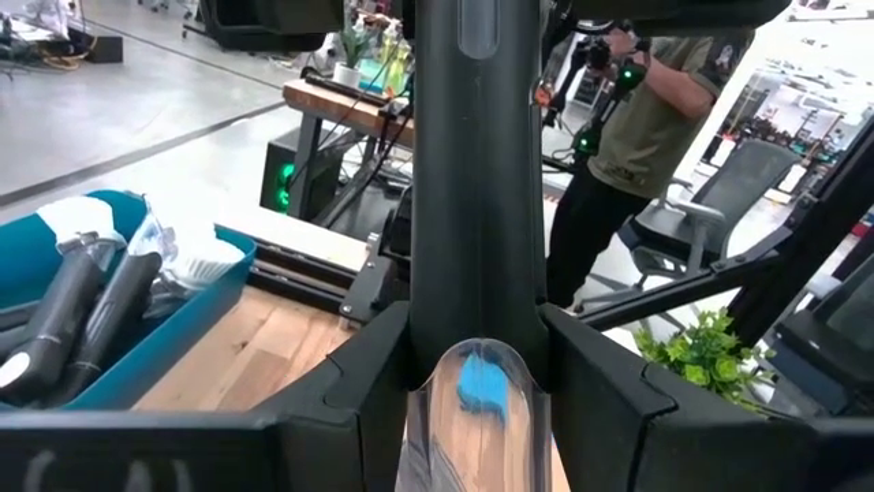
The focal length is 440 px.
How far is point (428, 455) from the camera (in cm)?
8.6
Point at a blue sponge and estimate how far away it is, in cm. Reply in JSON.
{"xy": [484, 381], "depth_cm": 8.3}
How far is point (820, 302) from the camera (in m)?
1.707
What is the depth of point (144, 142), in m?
2.527
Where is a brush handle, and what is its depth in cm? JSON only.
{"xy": [32, 368], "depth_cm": 28.4}
